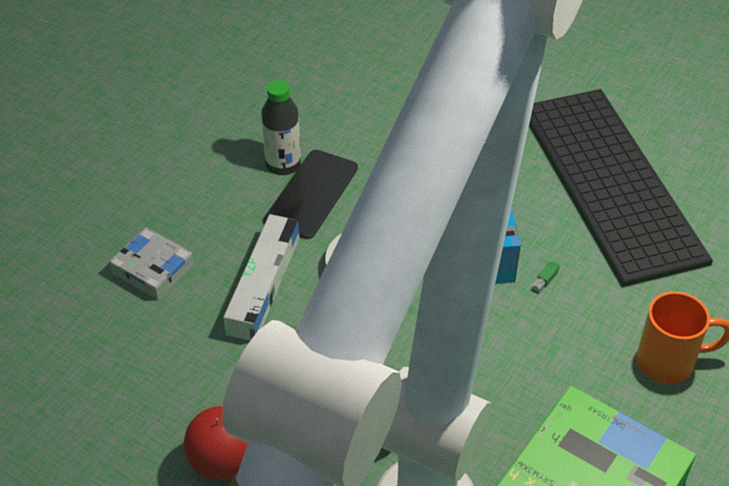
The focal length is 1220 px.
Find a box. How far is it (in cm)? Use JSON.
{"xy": [151, 263], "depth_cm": 160.0}
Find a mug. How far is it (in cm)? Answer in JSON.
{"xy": [672, 351], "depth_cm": 145.9}
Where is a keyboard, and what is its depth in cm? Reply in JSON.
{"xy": [616, 189], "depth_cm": 170.3}
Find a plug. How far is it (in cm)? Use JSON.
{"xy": [546, 276], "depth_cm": 160.2}
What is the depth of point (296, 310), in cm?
158.2
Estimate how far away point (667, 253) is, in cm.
162.5
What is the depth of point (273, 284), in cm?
157.6
